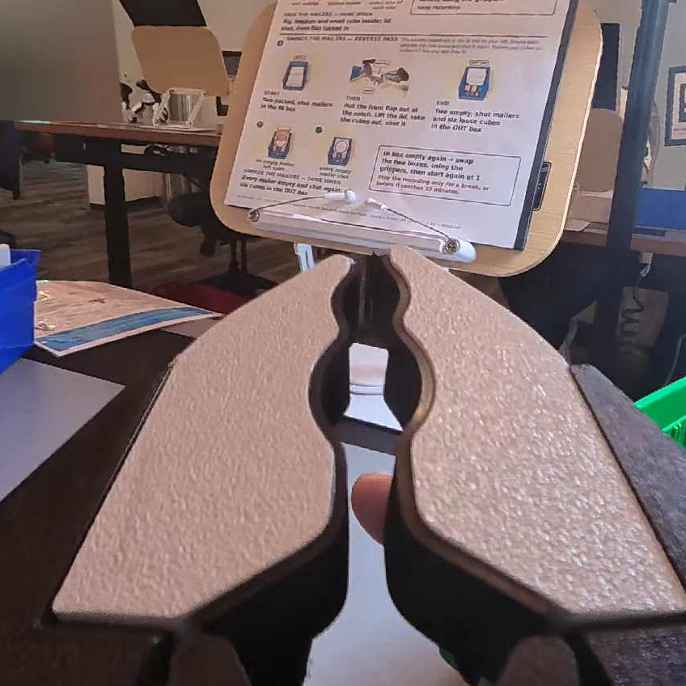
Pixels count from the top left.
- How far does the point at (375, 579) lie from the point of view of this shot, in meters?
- 0.388 m
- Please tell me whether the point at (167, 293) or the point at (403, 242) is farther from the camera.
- the point at (167, 293)
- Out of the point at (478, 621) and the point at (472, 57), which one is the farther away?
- the point at (472, 57)
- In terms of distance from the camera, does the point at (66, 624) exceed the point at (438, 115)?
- nope
